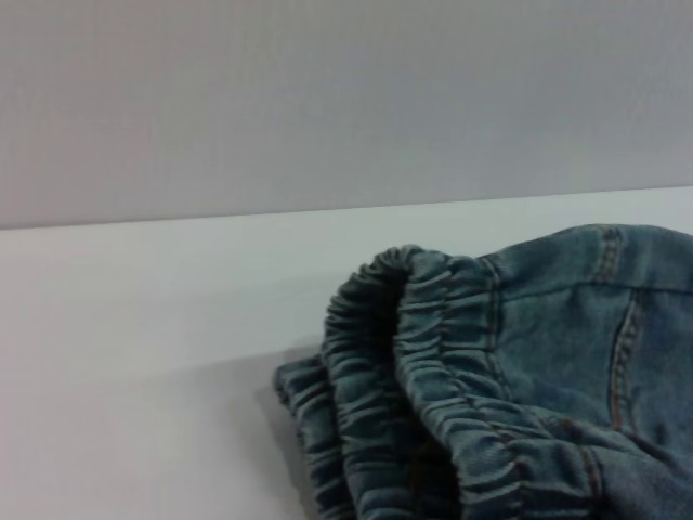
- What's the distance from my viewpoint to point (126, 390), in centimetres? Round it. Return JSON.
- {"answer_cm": 32}
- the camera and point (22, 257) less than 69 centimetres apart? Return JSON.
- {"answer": true}
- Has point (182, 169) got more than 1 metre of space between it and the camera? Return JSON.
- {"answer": false}
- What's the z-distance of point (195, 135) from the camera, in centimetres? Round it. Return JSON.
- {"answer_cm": 40}
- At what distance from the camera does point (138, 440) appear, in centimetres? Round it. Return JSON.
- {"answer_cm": 29}
